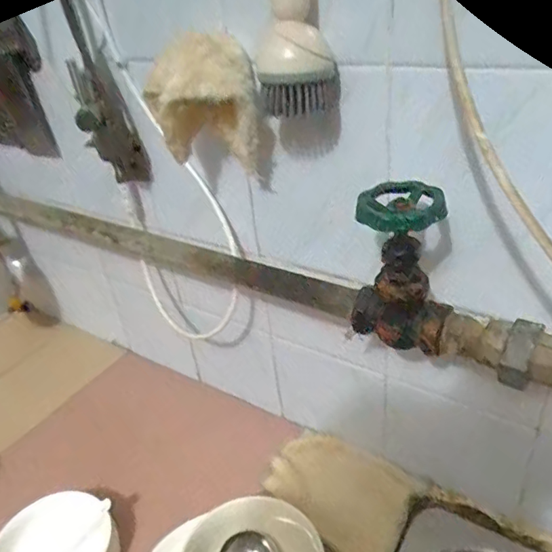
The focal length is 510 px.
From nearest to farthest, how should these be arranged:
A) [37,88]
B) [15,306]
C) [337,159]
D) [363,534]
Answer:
[337,159] → [363,534] → [37,88] → [15,306]

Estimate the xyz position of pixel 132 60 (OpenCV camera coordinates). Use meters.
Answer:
(-0.144, -0.217, 0.518)

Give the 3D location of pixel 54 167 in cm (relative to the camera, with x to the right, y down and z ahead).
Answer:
(-33.0, -16.1, 76.7)

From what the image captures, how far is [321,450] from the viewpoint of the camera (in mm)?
631

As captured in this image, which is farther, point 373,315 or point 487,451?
point 487,451

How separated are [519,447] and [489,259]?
206 mm

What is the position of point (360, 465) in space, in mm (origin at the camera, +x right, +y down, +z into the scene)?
(100, 224, 608)

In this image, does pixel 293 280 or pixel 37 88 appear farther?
pixel 37 88

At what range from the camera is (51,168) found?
758 millimetres

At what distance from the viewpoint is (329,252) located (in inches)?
19.94

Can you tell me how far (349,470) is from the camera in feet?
1.999

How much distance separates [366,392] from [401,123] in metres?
0.317

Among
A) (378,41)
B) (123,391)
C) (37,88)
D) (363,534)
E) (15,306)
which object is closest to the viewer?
(378,41)

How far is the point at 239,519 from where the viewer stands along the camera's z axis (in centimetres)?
50.8

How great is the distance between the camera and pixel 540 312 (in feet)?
1.346

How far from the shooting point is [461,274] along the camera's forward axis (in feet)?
1.395

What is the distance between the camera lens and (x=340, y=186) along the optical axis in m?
0.460

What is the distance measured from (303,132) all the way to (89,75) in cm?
23.6

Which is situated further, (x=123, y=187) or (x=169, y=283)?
(x=169, y=283)

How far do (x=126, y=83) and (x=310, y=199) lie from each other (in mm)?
228

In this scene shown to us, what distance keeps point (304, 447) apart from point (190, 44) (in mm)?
469

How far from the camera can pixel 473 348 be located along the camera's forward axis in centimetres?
36.2

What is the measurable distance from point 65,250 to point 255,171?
46.3 cm
